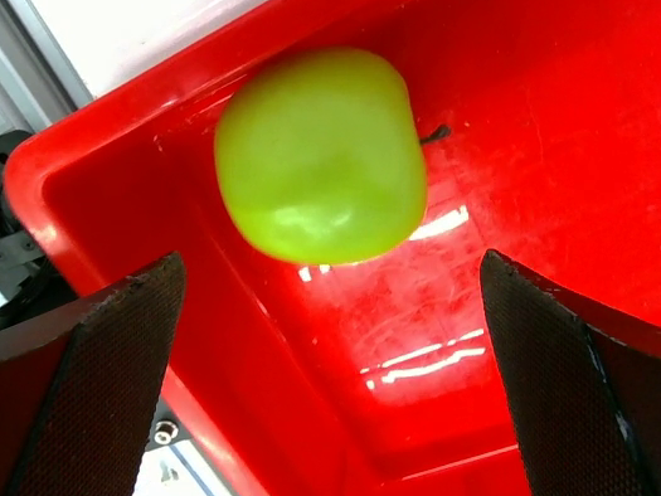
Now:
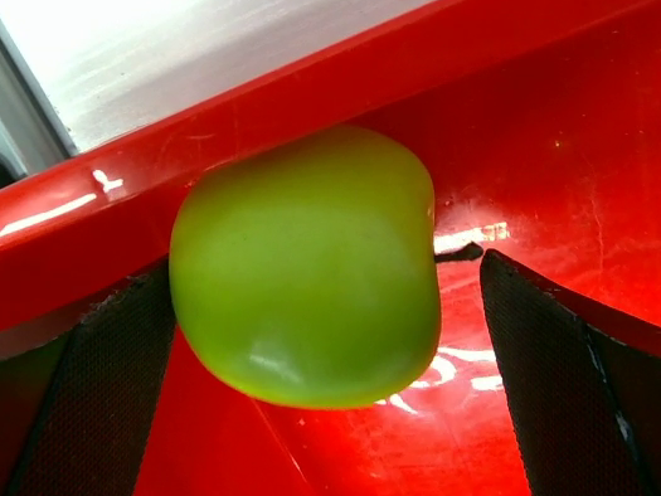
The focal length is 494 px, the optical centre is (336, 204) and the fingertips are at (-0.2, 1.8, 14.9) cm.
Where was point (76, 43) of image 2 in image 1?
[103, 21]
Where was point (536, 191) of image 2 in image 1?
[487, 92]
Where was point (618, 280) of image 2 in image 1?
[557, 168]
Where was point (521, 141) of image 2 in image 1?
[471, 49]
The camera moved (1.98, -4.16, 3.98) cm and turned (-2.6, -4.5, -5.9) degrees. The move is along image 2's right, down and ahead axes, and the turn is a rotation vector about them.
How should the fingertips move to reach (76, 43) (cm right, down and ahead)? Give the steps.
Same point in image 1: (103, 21)
Lens distortion: small
Corrected for the turn = (103, 21) rotated by (2.6, 4.5, 5.9) degrees = (166, -20)
Disparity in x = 166 - 76 = 90 px
Pixels from centre = 166 - 336 = -170 px
Depth = (focal length * move right - pixels from centre * move ahead) / disparity = (494 * 1.98 - (-170) * 3.98) / 90 = (978.12 - (-676.6)) / 90 = 1654.72 / 90 = 18.4 cm
Right of the camera: about -9.8 cm
Down from the camera: about -6.1 cm
Offset = (right, down, depth) - fingertips = (-9.8, -6.1, 18.4) - (-0.2, 1.8, 14.9) = (-9.6, -7.9, 3.5) cm
Would the fingertips close on that exact spot? no
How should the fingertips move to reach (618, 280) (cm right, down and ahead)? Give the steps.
Same point in image 1: (557, 168)
Lens distortion: small
Corrected for the turn = (557, 168) rotated by (2.6, 4.5, 5.9) degrees = (610, 170)
Disparity in y = 170 - 280 = -110 px
Pixels from centre = 170 - 204 = -34 px
Depth = (focal length * move down - pixels from centre * move ahead) / disparity = (494 * (-4.16) - (-34) * 3.98) / (-110) = (-2055.04 - (-135.32)) / (-110) = -1919.72 / (-110) = 17.5 cm
Right of the camera = (x - centre x) * depth / focal length = (618 - 336) * 17.5 / 494 = 10.0 cm
Down from the camera = (y - centre y) * depth / focal length = (280 - 204) * 17.5 / 494 = 2.7 cm
Offset = (right, down, depth) - fingertips = (10.0, 2.7, 17.5) - (-0.2, 1.8, 14.9) = (10.2, 0.9, 2.6) cm
Would the fingertips close on that exact spot? no
